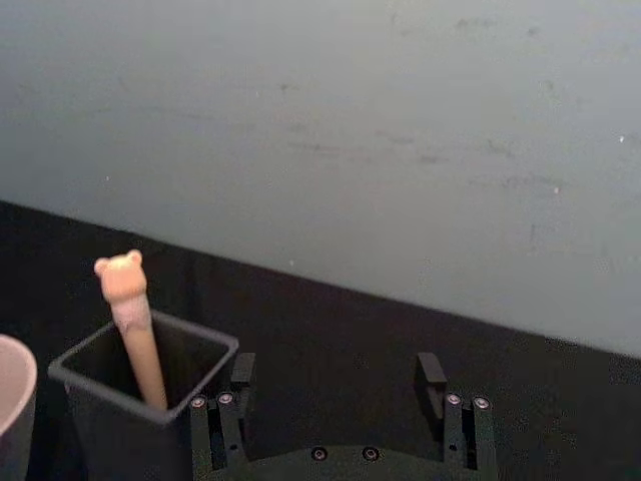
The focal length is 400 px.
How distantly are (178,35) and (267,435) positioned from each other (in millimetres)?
419

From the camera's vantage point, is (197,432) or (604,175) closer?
(197,432)

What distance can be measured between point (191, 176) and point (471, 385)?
15.59 inches

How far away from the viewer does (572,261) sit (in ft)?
1.269

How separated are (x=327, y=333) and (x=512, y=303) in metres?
0.204

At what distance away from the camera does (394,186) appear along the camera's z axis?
1.378 ft

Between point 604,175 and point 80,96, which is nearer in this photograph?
point 604,175

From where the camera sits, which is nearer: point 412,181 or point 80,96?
point 412,181

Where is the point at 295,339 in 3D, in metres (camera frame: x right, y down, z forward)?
(-0.022, 0.097, 0.387)

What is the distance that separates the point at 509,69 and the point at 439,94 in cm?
6.2

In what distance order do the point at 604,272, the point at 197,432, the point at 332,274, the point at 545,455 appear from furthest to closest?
the point at 332,274 → the point at 604,272 → the point at 545,455 → the point at 197,432

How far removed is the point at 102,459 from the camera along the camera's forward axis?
0.559ft

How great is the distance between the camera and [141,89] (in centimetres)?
48.1

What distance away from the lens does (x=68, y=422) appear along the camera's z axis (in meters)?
0.286

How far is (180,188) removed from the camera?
51.8cm

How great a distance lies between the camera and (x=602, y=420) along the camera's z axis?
32.1 centimetres

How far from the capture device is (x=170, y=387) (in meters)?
0.211

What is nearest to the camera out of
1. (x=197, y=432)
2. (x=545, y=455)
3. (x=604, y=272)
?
(x=197, y=432)

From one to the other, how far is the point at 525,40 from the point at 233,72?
11.32 inches

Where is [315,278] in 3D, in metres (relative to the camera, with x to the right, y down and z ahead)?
(-0.002, 0.047, 0.497)

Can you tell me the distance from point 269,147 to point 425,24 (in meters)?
0.202

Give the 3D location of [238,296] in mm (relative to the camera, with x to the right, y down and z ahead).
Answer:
(-89, 62, 443)

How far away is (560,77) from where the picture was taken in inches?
13.16
